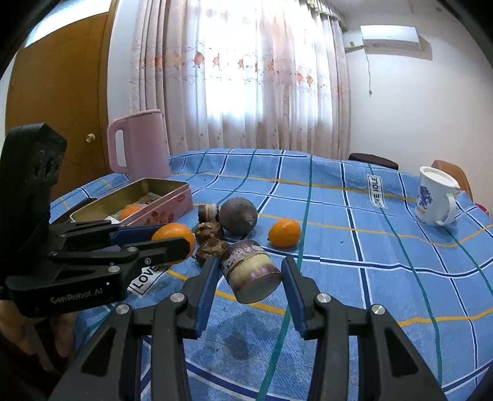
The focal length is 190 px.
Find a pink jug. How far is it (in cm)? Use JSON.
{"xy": [144, 144], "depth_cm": 45.0}
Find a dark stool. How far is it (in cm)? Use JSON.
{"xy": [365, 158], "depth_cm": 169.9}
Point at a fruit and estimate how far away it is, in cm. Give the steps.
Pixel: (285, 233)
Opposite edges: (268, 233), (301, 233)
Apparent size = 301 - 268 = 33 px
Physical size: about 3.9 cm
Distance = focal length * physical size / apparent size = 190 * 3.9 / 33 = 22.5 cm
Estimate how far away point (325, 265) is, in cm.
19.4
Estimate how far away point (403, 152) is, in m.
1.644
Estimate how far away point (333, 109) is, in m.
1.791
